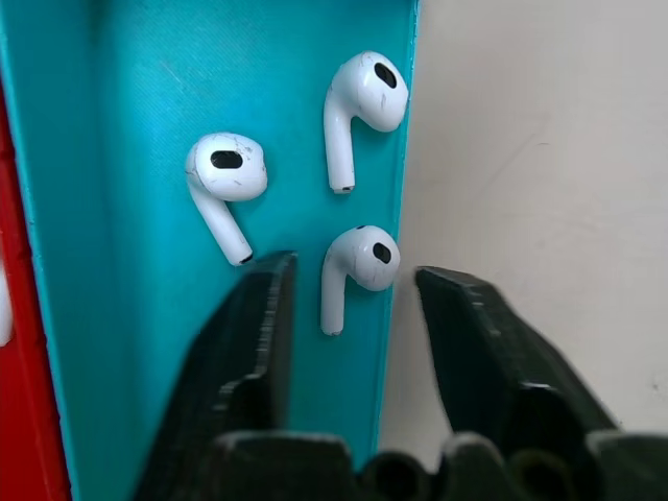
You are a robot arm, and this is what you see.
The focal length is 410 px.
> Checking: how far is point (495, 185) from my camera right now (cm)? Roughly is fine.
11 cm.
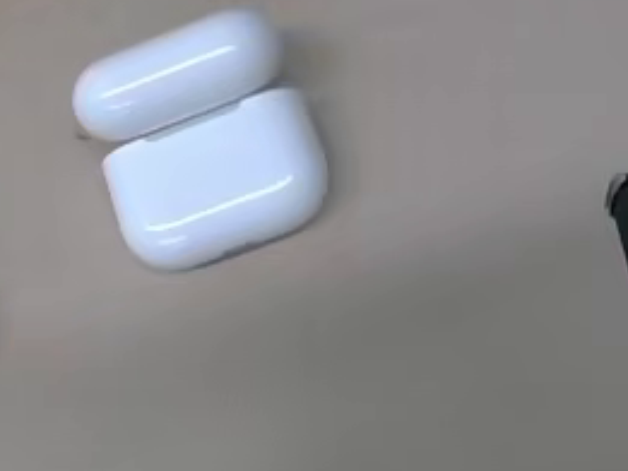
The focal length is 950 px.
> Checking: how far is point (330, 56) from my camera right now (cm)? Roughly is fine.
23 cm.
